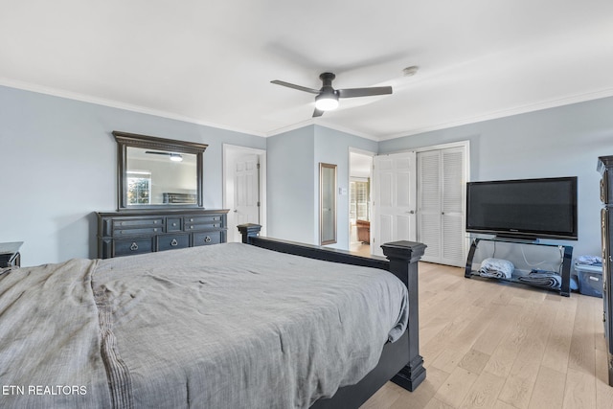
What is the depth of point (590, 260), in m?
3.309
